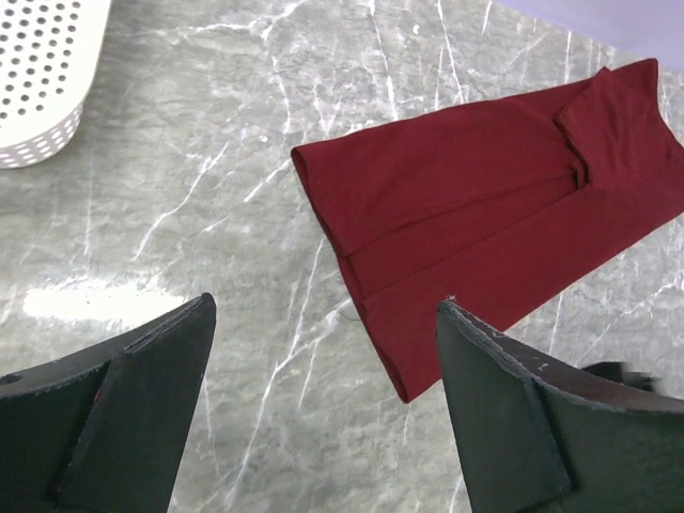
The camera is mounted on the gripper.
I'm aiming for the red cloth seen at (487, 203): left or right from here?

Right.

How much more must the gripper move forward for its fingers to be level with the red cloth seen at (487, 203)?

273 mm.

